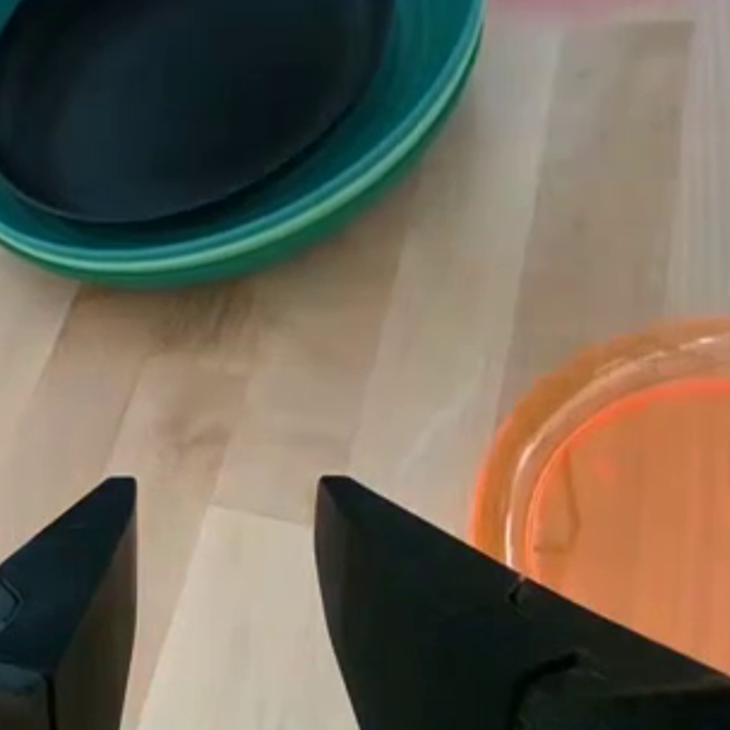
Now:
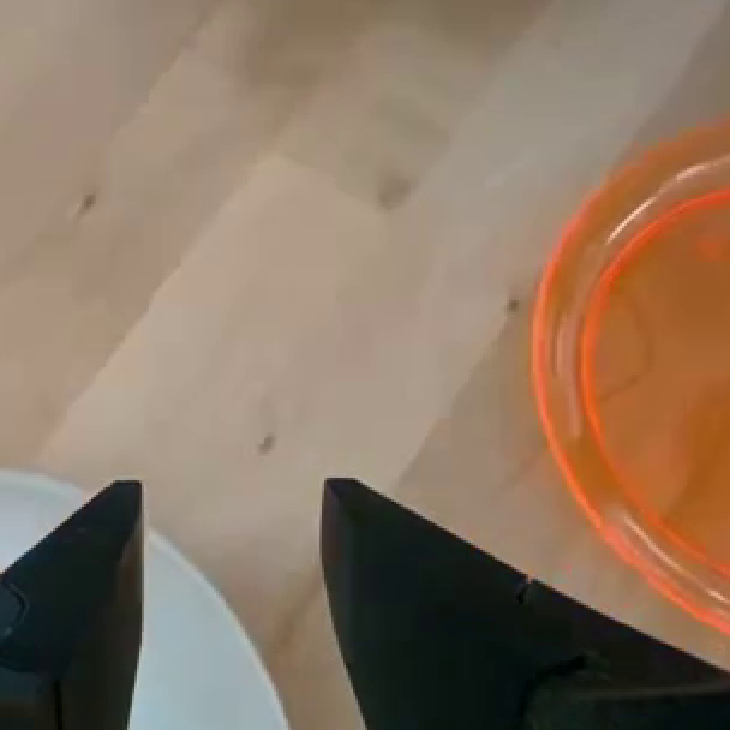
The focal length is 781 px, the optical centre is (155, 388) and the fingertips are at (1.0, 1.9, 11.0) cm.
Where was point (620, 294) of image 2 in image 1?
[545, 534]
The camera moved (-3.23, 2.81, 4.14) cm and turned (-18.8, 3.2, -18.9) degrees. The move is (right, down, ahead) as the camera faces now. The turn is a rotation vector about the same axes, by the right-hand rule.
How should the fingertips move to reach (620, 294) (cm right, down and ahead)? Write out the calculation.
In image 1: (545, 534)
Lens distortion: small
Corrected for the turn = (545, 534) rotated by (18.8, -3.2, 18.9) degrees = (458, 385)
Parallax in x = 458 - 620 = -162 px
Pixels from centre = 458 - 155 = 303 px
Depth = (focal length · move right - pixels from centre · move ahead) / parallax = (781 · (-3.23) - 303 · 4.14) / (-162) = (-2522.63 - 1254.42) / (-162) = -3777.05 / (-162) = 23.3 cm
Right of the camera ≈ 14.0 cm
Down from the camera ≈ -2.9 cm
Offset = (right, down, depth) - fingertips = (14.0, -2.9, 23.3) - (1.0, 1.9, 11.0) = (13.0, -4.8, 12.3) cm
Between the fingers? no
